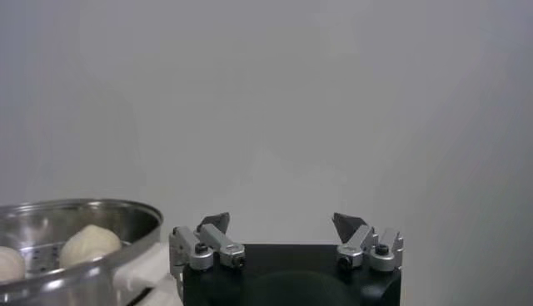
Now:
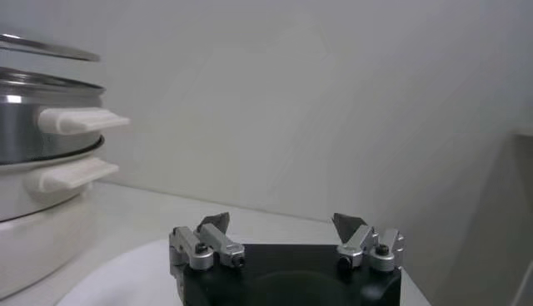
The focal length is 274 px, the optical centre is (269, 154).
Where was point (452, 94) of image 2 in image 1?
[513, 159]
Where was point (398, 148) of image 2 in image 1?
[460, 222]
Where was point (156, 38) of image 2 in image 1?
[200, 141]
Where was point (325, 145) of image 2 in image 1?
[377, 226]
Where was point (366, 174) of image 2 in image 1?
[428, 252]
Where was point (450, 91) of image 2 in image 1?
[509, 156]
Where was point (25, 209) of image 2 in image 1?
out of view
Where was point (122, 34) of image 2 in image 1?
[171, 141]
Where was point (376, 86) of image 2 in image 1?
[423, 161]
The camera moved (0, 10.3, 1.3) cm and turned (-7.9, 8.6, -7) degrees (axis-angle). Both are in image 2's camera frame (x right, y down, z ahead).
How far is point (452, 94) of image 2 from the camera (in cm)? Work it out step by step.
In image 1: (513, 159)
Lens distortion: small
Without the rotation = (513, 159) rotated by (7.9, -8.6, 7) degrees = (448, 147)
Shift in y = 147 - 94 = 53 px
Pixels from centre = 147 - 154 = -7 px
Depth = (focal length * move down - pixels from centre * move ahead) / shift = (274 * 10.3 - (-7) * 1.3) / 53 = (2822.2 - (-9.1)) / 53 = 2831.3 / 53 = 53.4 cm
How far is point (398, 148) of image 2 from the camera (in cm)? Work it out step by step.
In image 1: (460, 222)
Lens distortion: small
Without the rotation = (460, 222) rotated by (7.9, -8.6, 7) degrees = (394, 197)
Shift in y = 197 - 148 = 49 px
Pixels from centre = 197 - 154 = 43 px
Depth = (focal length * move down - pixels from centre * move ahead) / shift = (274 * 10.3 - 43 * 1.3) / 49 = (2822.2 - 55.9) / 49 = 2766.3 / 49 = 56.5 cm
